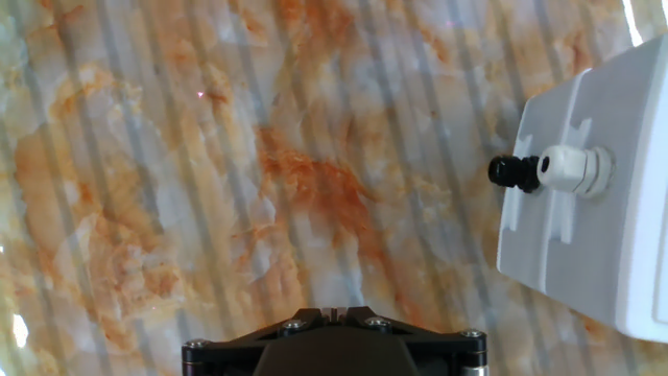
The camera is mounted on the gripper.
Does pixel 641,147 lie farther from the camera than pixel 416,242? (Y/N) N
Guess how far pixel 57,104 is from the lens. Use centimetres. Reply in plain English. The z-distance from the camera to pixel 57,104 is 44.1cm.
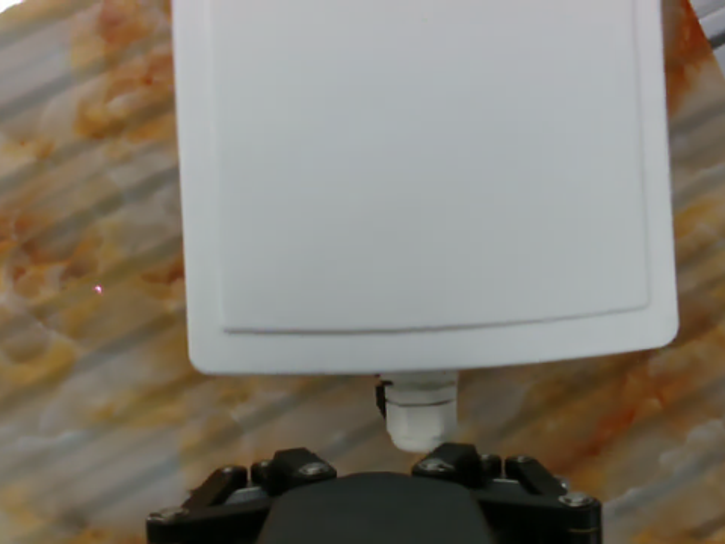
Does pixel 601,118 lie farther from the camera than pixel 14,364? (Y/N) N
Guess how far pixel 304,244 is from the lens. Use centimetres. Reply in plain English. The z-distance from the camera to pixel 304,244 is 23.1cm.
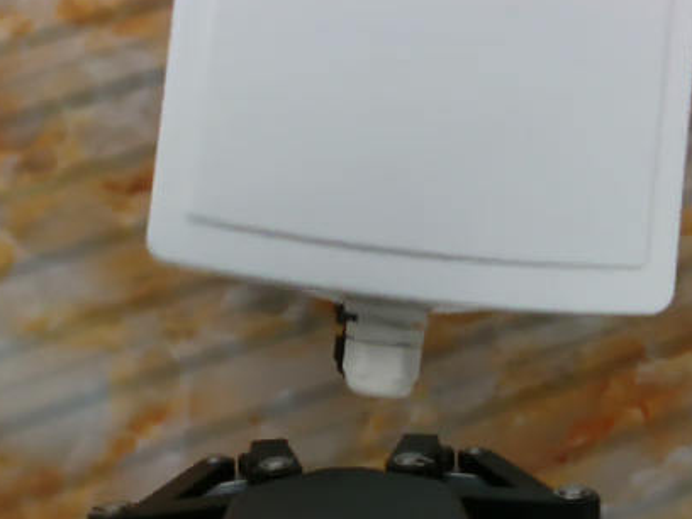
Does pixel 658,38 lie farther from the camera than pixel 258,365? (Y/N) N
Guess how far pixel 318,39 is from the lens. Use centimetres. Reply in plain English. The z-distance from the camera to pixel 318,39 is 24.1cm.
